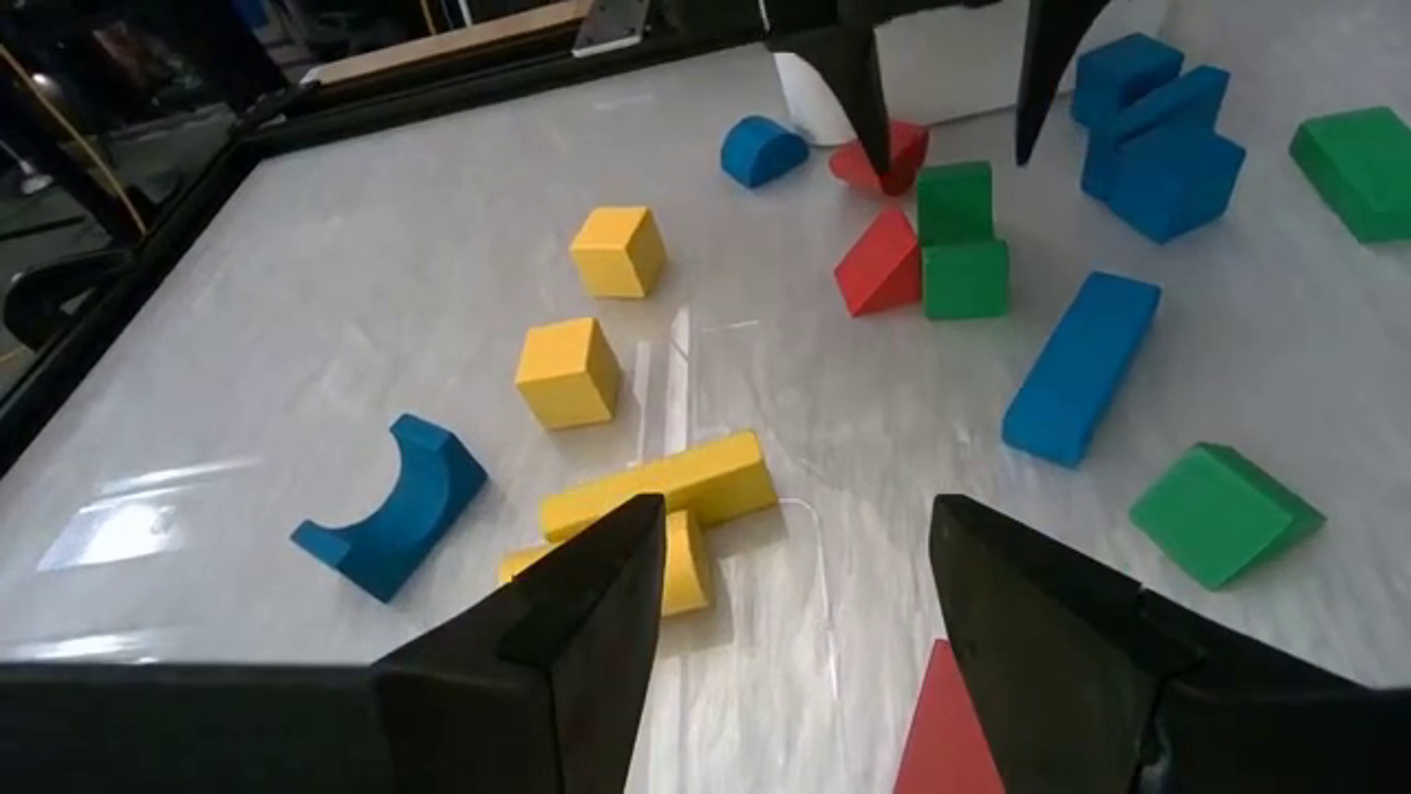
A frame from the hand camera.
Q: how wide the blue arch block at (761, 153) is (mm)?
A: around 35 mm
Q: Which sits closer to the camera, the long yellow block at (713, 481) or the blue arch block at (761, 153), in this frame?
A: the long yellow block
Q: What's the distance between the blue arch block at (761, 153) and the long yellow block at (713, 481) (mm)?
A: around 198 mm
